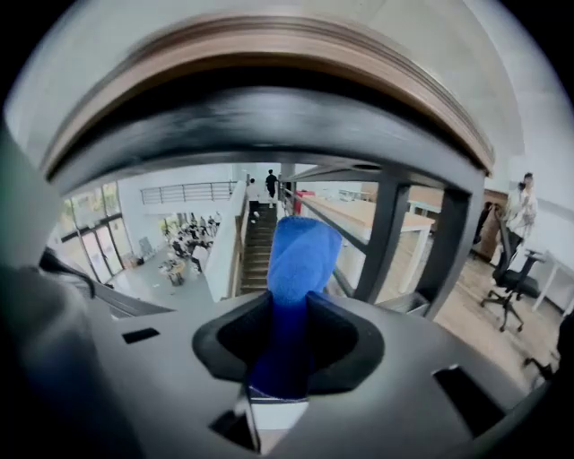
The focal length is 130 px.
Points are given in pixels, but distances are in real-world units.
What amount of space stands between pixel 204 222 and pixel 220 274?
7056 millimetres

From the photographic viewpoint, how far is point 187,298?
3679 millimetres

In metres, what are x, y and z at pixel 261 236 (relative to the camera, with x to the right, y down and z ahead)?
(-1.021, 0.429, 4.882)

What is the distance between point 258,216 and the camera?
5438 mm

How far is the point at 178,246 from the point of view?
17.652 ft

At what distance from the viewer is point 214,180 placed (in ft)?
18.87

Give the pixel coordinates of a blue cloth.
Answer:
(301, 256)

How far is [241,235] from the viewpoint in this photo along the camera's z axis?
4446 mm

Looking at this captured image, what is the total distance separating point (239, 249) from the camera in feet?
13.75

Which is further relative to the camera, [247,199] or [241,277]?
[247,199]

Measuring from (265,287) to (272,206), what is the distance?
3.33 meters

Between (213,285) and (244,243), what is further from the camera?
(244,243)

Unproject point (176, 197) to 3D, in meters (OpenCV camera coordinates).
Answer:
(-5.591, -1.330, 5.483)

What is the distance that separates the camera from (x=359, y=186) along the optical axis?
5.90 m

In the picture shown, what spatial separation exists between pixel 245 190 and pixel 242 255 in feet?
8.83

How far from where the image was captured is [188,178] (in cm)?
545.7

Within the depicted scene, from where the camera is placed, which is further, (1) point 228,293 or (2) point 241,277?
(2) point 241,277

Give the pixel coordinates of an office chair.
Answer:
(506,278)

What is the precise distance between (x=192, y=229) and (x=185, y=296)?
5594 mm
